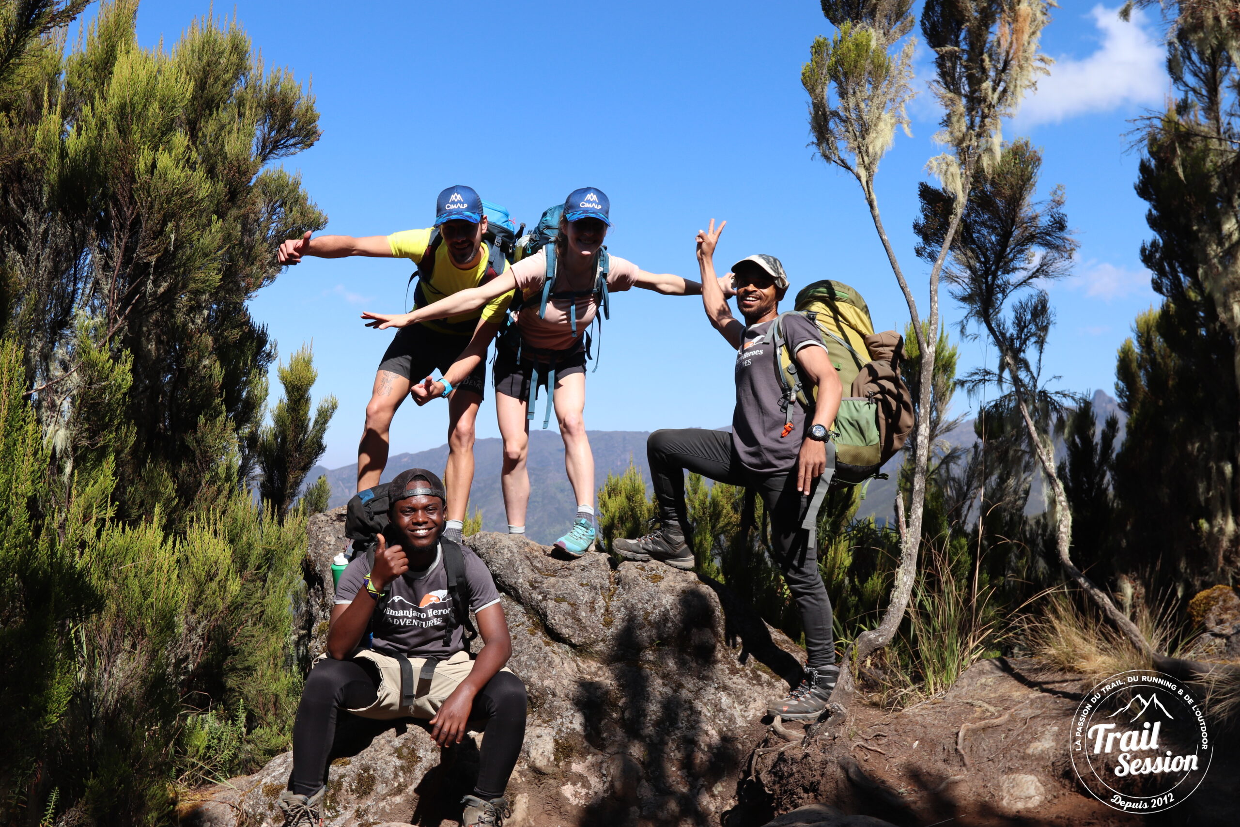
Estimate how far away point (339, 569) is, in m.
4.22
